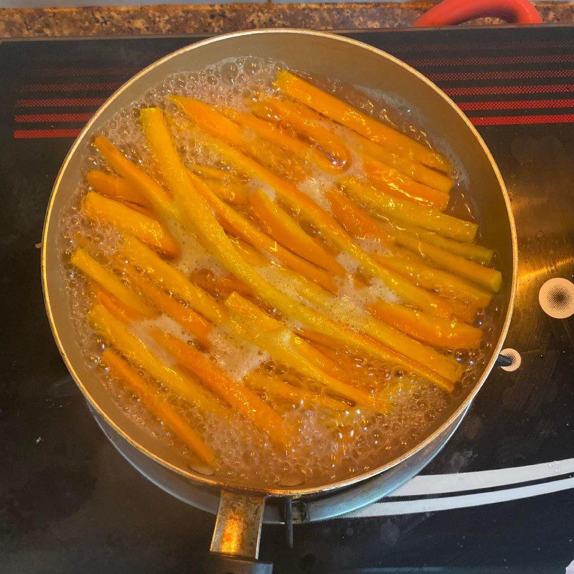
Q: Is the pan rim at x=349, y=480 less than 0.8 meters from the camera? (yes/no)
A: yes
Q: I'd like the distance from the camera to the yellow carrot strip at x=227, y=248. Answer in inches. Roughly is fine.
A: 14 inches
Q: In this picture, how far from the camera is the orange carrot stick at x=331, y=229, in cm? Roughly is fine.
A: 35 centimeters
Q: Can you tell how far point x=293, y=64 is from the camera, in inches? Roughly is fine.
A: 15 inches
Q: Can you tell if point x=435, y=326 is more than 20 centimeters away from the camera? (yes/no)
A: yes
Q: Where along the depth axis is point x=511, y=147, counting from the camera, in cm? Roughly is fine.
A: 40 centimeters
